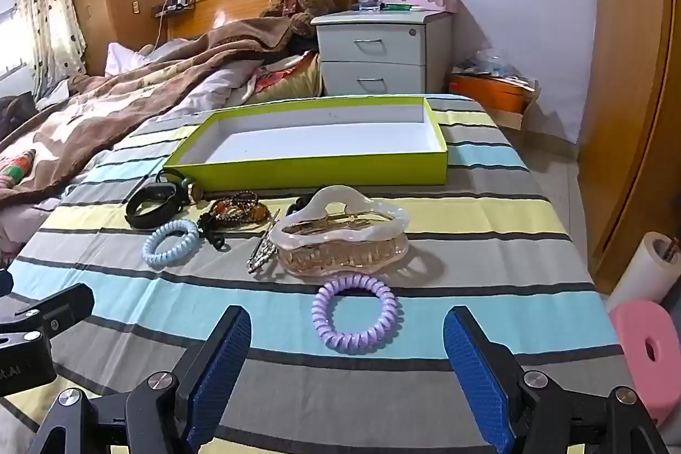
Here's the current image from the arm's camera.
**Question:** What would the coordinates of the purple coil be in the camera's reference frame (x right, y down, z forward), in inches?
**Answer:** (-0.1, 2.5, 7.1)

